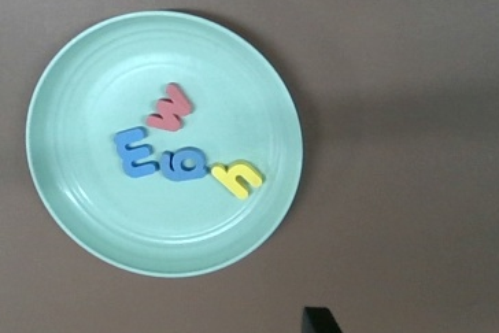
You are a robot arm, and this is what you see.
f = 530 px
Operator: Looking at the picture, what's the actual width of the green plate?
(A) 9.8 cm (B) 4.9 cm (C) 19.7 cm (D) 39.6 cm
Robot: (C) 19.7 cm
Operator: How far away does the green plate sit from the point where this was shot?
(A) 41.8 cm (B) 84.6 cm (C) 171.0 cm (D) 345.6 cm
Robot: (A) 41.8 cm
